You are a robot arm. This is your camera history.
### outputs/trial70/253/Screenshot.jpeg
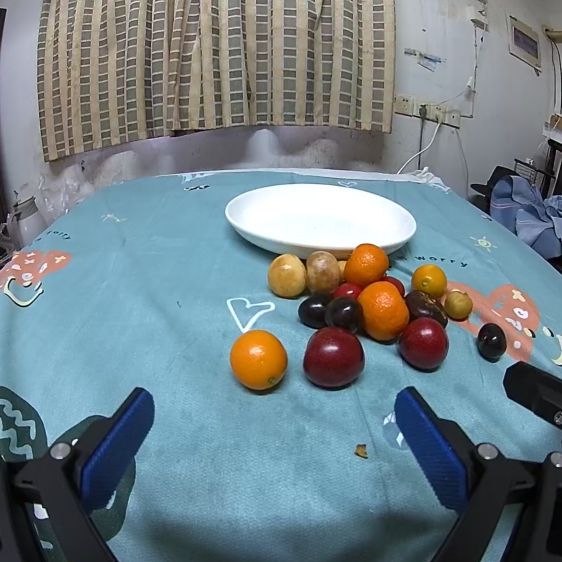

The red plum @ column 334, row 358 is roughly four centimetres across.
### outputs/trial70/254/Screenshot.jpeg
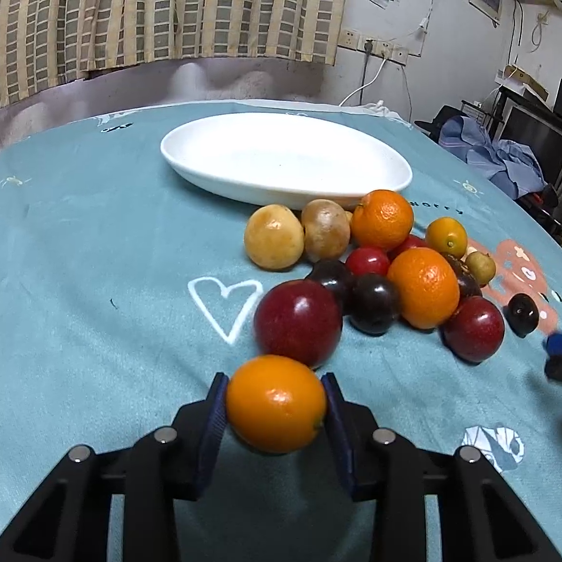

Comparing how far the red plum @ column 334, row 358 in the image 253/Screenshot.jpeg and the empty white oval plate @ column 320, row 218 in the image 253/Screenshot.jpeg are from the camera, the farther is the empty white oval plate.
